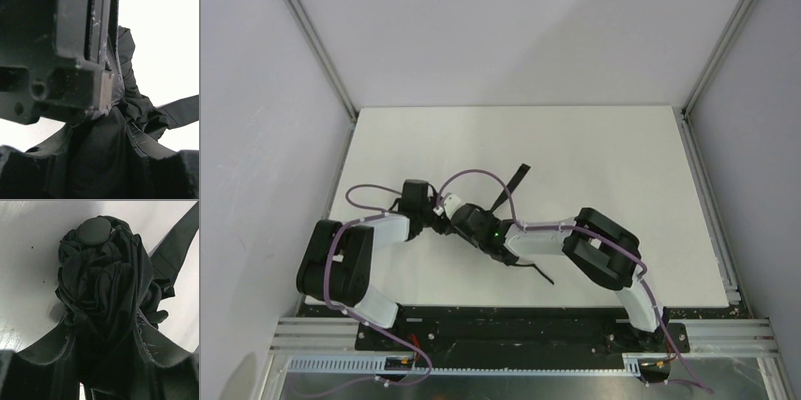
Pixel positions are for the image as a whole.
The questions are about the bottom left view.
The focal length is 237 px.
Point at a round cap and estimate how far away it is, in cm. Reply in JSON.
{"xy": [95, 232], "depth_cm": 11.4}
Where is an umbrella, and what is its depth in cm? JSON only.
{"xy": [104, 279], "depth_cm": 10.3}
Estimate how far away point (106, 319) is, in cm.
10.4
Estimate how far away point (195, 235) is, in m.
0.252
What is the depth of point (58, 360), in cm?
6.3
